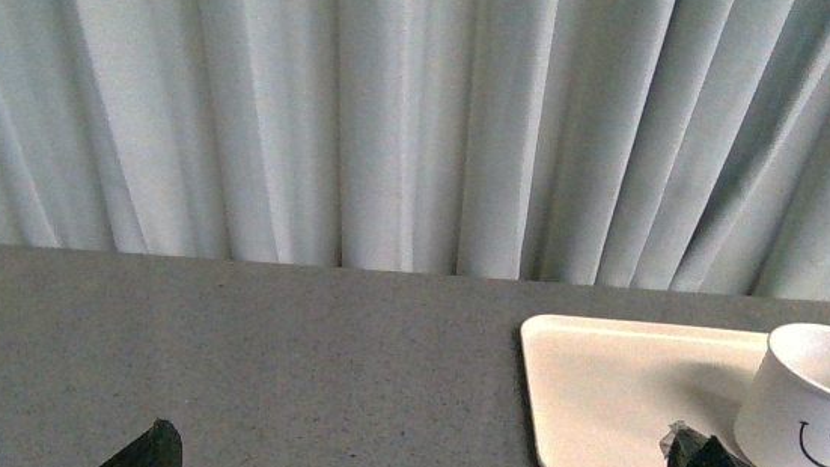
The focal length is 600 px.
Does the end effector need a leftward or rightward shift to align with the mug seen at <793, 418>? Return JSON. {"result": "right"}
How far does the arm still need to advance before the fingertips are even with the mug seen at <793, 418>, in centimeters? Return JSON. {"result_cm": 21.1}
